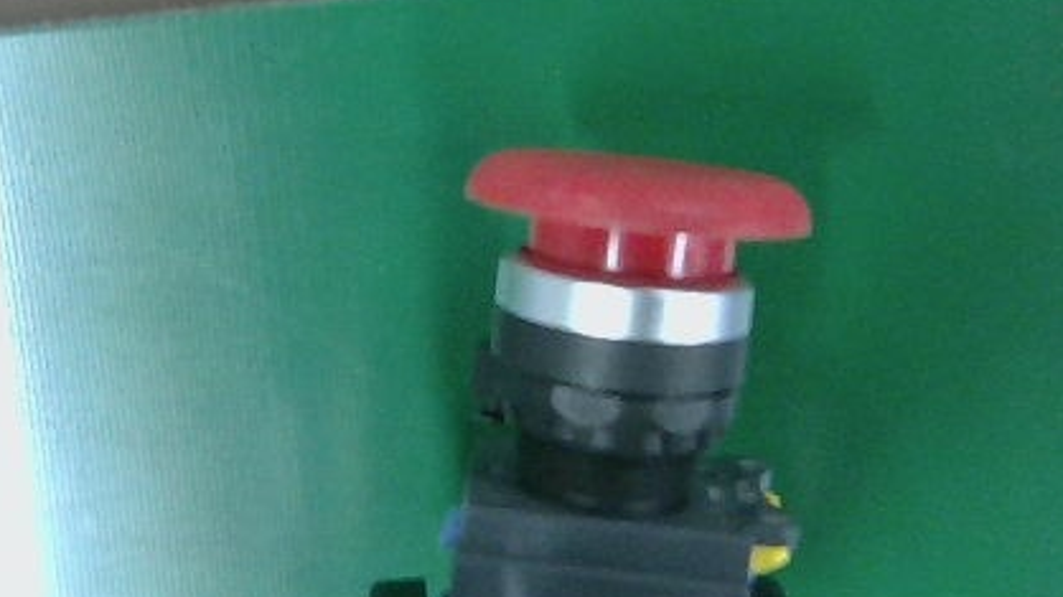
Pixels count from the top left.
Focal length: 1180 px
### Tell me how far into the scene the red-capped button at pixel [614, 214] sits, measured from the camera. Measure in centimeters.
I'd estimate 13.4 cm.

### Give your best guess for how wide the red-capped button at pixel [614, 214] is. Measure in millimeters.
Around 15 mm across.

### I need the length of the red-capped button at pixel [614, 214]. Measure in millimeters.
Around 38 mm long.

